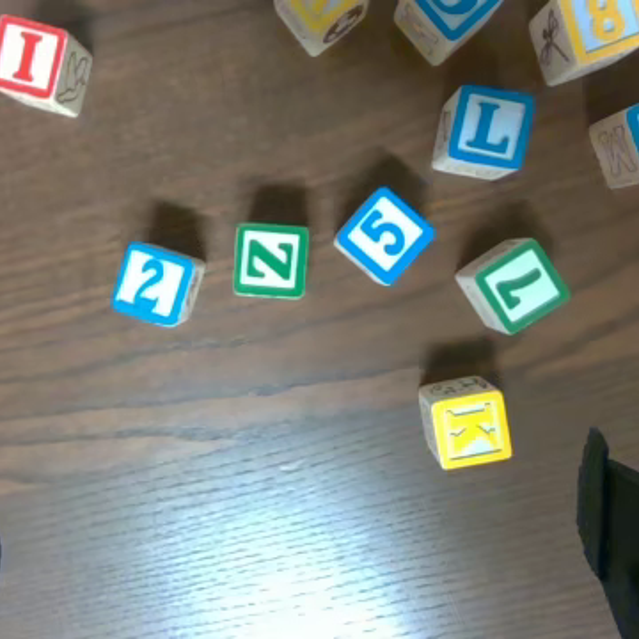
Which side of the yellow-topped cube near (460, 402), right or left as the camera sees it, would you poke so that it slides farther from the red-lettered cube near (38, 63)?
left
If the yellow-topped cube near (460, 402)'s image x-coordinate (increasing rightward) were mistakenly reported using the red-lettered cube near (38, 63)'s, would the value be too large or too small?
too small
